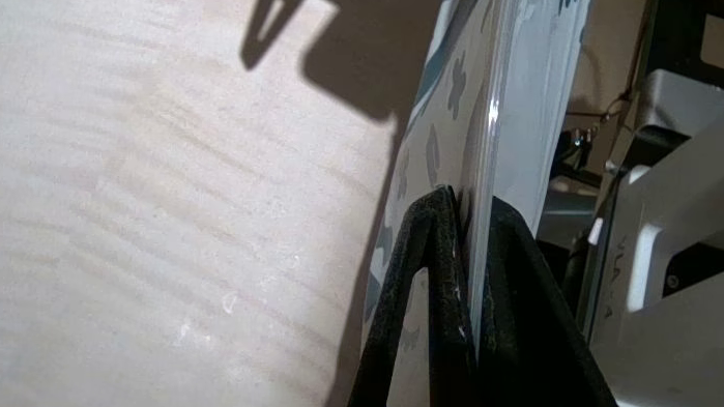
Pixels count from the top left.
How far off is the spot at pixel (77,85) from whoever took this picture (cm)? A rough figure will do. 31 cm from the camera.
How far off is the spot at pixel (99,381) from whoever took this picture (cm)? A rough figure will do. 27 cm from the camera.
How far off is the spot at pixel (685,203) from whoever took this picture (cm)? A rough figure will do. 40 cm from the camera.
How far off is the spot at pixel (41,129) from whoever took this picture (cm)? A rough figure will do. 30 cm from the camera.
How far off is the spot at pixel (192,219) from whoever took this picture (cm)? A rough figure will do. 29 cm from the camera.
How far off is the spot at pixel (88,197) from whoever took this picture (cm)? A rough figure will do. 29 cm from the camera.
